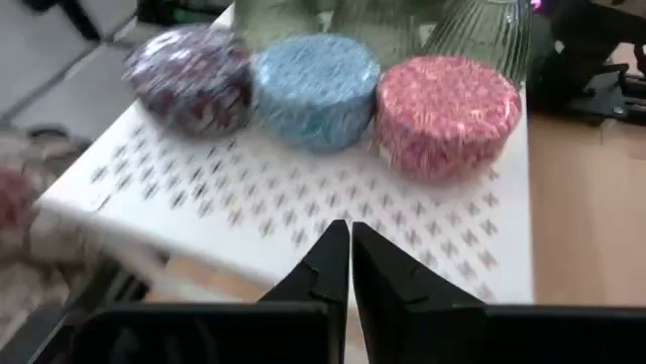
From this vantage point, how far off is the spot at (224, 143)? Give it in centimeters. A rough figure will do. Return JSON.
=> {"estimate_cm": 18}
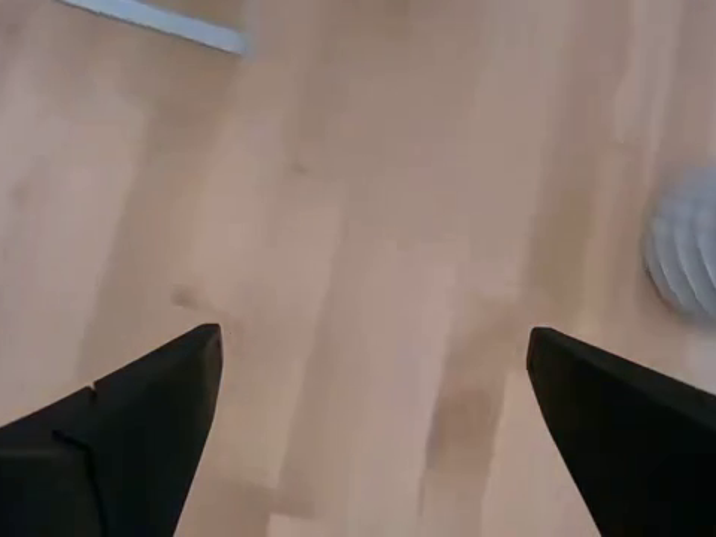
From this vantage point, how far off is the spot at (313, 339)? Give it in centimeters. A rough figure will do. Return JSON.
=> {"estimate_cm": 32}
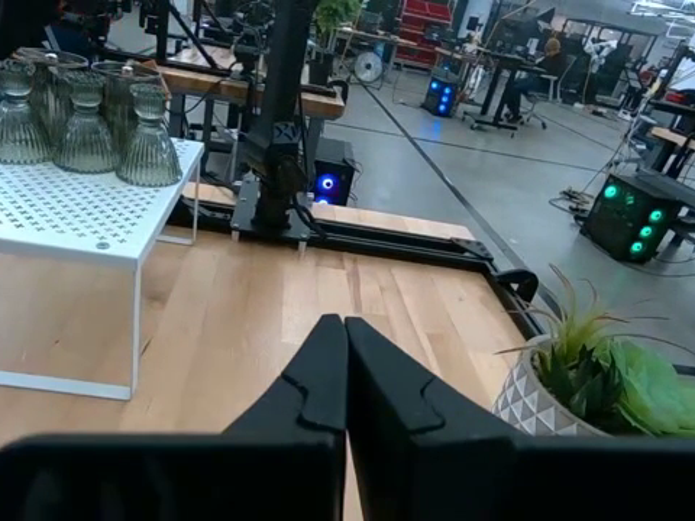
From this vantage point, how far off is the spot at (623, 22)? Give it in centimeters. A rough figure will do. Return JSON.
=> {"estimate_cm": 511}
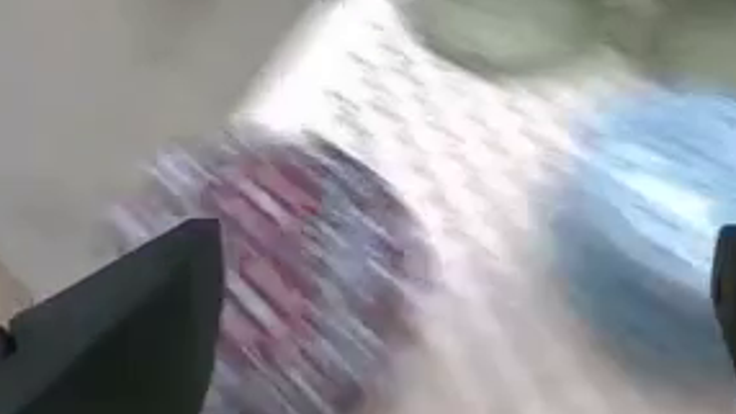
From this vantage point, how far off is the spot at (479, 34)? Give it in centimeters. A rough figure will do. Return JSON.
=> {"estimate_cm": 24}
